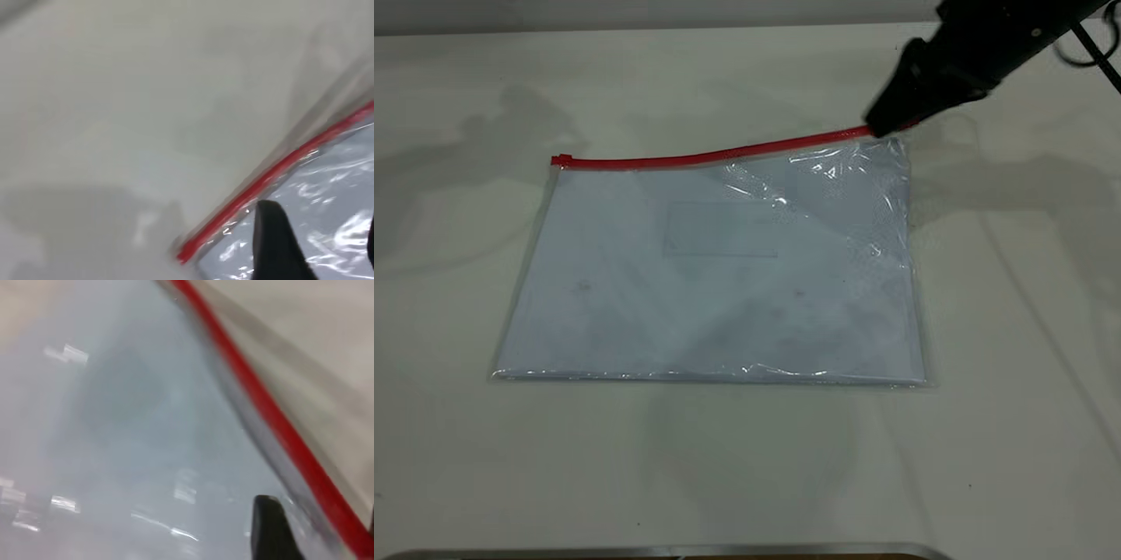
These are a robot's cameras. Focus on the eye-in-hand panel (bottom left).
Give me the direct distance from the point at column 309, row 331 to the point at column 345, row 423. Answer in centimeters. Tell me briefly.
Around 5.5 centimeters, point to point.
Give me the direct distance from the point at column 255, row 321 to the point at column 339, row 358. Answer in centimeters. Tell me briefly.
Around 5.3 centimeters, point to point.
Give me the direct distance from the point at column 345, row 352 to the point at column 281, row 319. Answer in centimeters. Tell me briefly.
Around 4.1 centimeters, point to point.
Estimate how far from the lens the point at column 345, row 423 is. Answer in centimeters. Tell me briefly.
About 18.3 centimeters from the camera.
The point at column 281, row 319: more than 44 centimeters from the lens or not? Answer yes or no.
No
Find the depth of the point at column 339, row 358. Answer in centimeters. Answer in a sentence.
That's 19.0 centimeters.
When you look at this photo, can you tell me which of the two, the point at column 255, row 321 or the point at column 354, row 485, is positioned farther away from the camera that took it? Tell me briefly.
the point at column 255, row 321
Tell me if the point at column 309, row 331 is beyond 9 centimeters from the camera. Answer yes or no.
Yes
